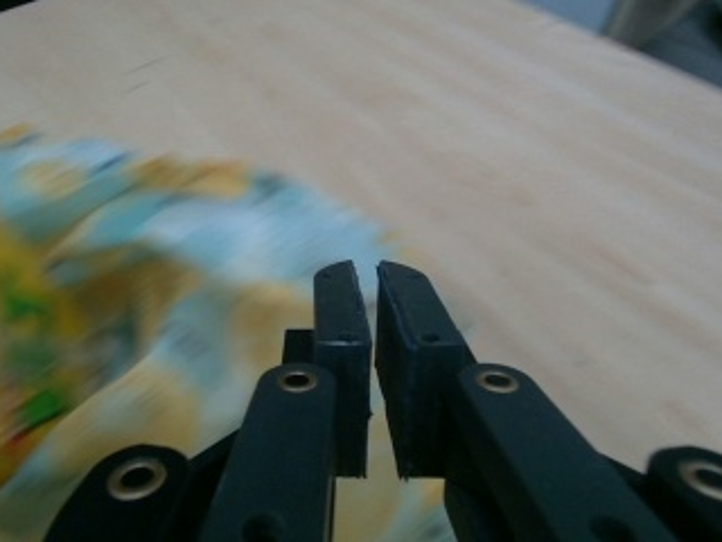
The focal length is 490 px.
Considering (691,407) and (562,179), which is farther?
(562,179)

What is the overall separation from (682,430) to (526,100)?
223mm

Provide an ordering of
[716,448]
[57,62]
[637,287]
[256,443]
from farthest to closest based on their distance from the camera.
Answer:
[57,62] → [637,287] → [716,448] → [256,443]

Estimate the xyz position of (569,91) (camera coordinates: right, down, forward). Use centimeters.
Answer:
(14.3, -12.3, 34.7)

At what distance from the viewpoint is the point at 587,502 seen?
0.164ft

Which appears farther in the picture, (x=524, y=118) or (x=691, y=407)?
(x=524, y=118)

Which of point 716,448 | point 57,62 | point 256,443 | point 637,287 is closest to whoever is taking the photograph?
point 256,443

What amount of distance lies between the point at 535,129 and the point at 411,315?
0.275 m

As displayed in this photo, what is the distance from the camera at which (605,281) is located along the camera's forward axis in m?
0.254

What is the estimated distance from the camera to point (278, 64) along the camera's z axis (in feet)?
1.160

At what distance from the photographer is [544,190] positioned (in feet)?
0.950

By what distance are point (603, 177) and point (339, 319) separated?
266 mm

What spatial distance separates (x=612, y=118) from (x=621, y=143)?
0.082 ft

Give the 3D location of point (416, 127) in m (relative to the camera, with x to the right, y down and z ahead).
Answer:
(0.035, -0.092, 0.318)

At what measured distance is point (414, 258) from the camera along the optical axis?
10.07 inches

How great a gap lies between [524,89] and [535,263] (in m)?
0.152

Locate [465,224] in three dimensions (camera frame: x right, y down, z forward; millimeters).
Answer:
(56, -25, 271)

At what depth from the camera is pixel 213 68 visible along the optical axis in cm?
34.7

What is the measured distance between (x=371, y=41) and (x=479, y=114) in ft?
0.364

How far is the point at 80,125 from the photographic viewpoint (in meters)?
0.304

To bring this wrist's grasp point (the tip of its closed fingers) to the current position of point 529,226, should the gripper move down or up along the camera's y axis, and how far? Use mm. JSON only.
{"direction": "up", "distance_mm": 30}

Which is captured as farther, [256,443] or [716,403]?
[716,403]

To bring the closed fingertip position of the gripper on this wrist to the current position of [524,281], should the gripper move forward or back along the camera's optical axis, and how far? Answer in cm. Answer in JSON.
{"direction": "forward", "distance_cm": 13.8}

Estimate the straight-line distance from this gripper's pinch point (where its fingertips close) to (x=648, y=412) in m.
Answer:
0.166

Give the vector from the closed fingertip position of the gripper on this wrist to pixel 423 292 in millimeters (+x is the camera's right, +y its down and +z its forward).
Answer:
(11, -2, -18)

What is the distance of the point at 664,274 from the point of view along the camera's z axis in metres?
0.258

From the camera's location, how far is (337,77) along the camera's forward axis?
34.7 centimetres
